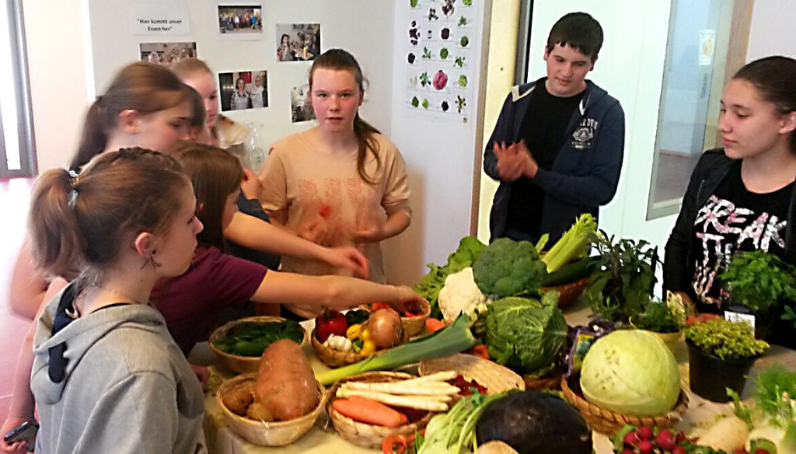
What's the straight distance from the wicker basket @ 616,418 over to the leek @ 409,351 (centimetres)? Answer in JSON.
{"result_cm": 48}
Please tell me how long the wicker basket @ 616,418 is. I need it in centimetres. Answer in JSON.
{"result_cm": 24}
Test: the leek @ 409,351 width greater than 7.6cm? Answer in JSON.
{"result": false}
Can I get the width of the carrot @ 369,412 (centimetres)? Answer in JSON.
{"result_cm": 5}
Can you estimate how wide the potato @ 286,381 actually is (centimetres)? Answer in JSON.
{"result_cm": 12}
depth from camera for the potato @ 286,381
I need it in centimetres. Answer in JSON.
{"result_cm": 215}
